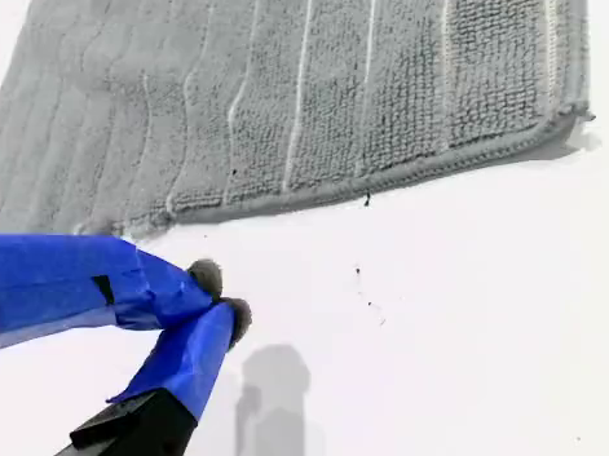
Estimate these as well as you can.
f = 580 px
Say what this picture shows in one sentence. A gripper with blue-covered fingers is held over a white surface beside a grey striped cloth.
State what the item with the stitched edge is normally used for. Wiping or drying surfaces
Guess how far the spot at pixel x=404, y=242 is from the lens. It's roughly 15.5 centimeters from the lens.
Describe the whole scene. A grey cloth with lighter stripes lies across the top of a white surface. A gripper with blue-wrapped fingers and dark grey tips reaches in from the lower left, casting a shadow. A few small dark specks are scattered on the surface near the cloth.
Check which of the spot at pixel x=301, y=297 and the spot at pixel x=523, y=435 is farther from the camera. the spot at pixel x=301, y=297
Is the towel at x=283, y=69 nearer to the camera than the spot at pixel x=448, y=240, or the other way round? The spot at pixel x=448, y=240, it seems.
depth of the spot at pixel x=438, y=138 It's roughly 15.6 centimeters from the lens.
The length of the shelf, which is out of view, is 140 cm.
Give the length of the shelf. 140 cm
